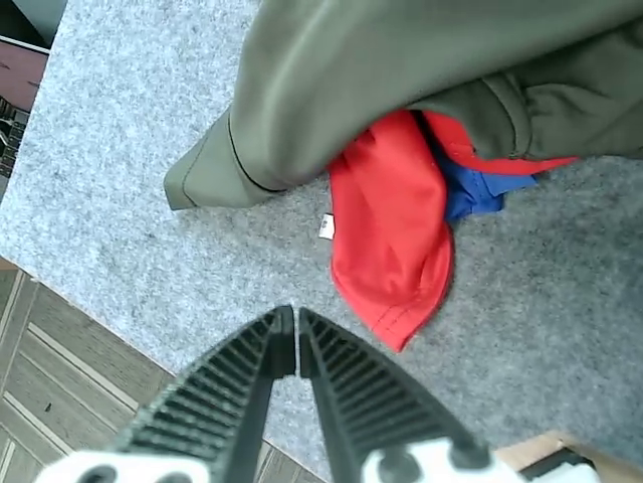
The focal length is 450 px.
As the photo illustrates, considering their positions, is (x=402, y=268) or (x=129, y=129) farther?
(x=129, y=129)

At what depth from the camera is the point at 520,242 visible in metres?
0.225

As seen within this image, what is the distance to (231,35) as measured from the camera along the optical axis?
29.9cm

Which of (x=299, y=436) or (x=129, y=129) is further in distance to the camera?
(x=129, y=129)

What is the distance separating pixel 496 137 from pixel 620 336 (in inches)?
4.56

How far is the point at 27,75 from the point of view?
0.630 m

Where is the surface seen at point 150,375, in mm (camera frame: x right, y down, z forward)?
(-401, 316, 1079)

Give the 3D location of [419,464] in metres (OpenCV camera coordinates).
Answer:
(0.016, 0.036, 0.074)

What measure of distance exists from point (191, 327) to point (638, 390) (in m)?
0.248

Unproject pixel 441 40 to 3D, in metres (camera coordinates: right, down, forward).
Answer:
(0.040, -0.065, 0.147)

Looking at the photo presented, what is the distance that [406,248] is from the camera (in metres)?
0.229

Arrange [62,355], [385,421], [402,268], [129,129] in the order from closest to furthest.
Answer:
[385,421], [402,268], [129,129], [62,355]

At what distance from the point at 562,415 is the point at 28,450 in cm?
143.8

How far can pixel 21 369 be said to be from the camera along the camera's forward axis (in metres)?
1.252

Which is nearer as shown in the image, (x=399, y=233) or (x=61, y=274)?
(x=399, y=233)

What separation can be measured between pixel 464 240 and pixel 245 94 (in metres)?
0.133

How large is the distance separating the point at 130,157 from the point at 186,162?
0.072 meters

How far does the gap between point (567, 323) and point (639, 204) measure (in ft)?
0.207

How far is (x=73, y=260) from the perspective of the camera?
0.343 metres

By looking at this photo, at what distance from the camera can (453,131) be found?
0.184 meters

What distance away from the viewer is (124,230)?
0.326 meters

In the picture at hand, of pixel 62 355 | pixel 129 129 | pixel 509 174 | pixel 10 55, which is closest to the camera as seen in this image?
pixel 509 174

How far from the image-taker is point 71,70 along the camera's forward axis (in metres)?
0.356
